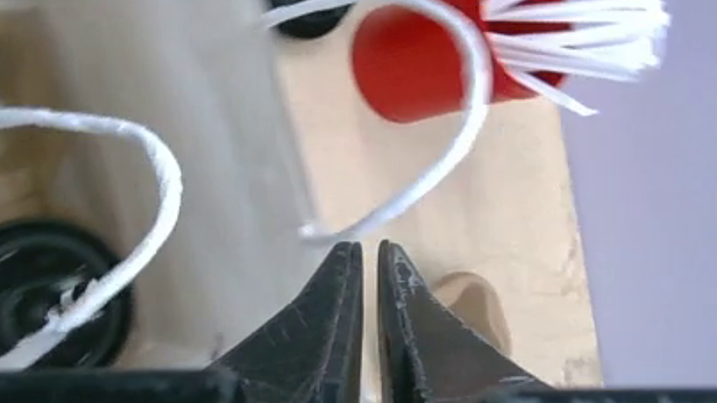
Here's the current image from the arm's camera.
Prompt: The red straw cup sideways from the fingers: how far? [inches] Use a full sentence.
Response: The lateral offset of the red straw cup from the gripper fingertips is 0.9 inches to the right.

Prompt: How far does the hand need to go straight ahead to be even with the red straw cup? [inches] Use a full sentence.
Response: The fingertips would draw level with the red straw cup after a forward move of 13.4 inches.

